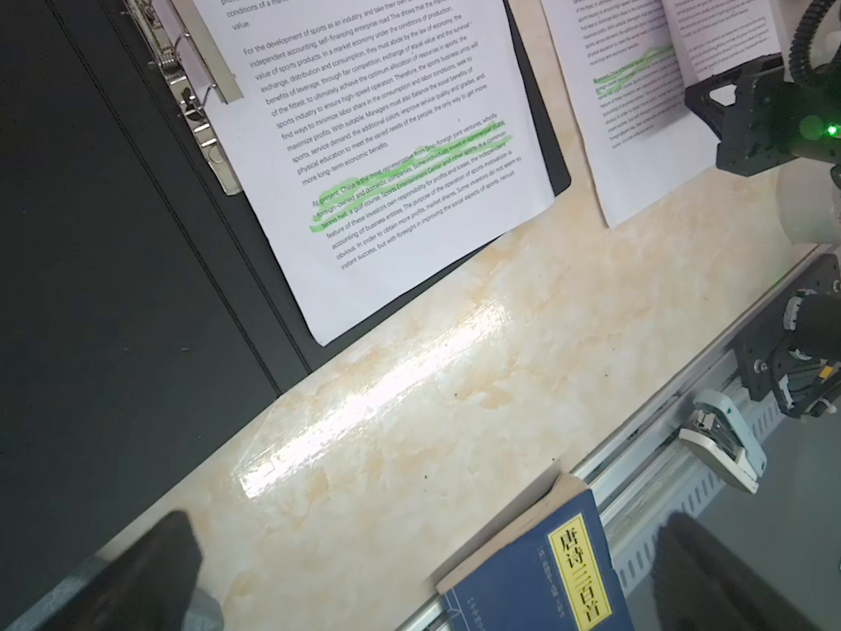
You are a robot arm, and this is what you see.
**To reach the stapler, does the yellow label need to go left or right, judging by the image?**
Right.

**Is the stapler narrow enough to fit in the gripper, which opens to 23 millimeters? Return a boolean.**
False

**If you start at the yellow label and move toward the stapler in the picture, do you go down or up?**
Up.

